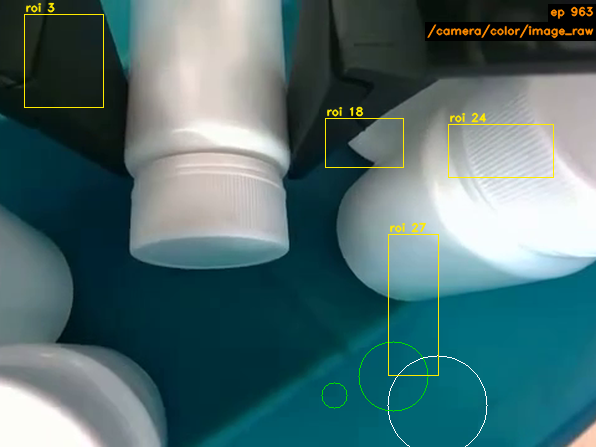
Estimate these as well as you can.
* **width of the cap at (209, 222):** 3.2 centimeters
